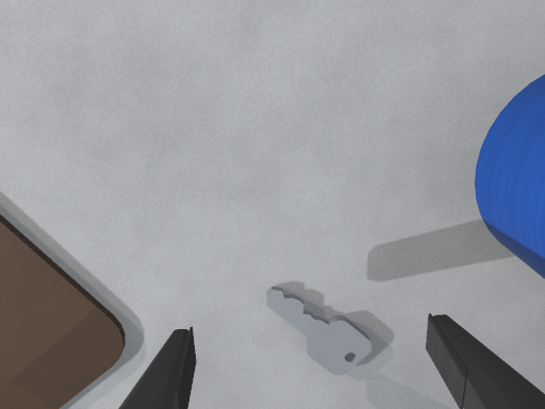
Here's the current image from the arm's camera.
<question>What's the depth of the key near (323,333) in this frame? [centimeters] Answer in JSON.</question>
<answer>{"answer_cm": 15.7}</answer>
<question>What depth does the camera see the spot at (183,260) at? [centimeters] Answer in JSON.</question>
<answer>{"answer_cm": 15.1}</answer>
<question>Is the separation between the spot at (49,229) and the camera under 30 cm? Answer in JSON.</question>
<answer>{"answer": true}</answer>
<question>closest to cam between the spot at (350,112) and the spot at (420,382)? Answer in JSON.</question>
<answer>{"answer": "spot at (350,112)"}</answer>
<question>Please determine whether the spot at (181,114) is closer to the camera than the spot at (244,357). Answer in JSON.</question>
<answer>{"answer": true}</answer>
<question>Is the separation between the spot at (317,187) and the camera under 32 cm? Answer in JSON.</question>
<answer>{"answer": true}</answer>
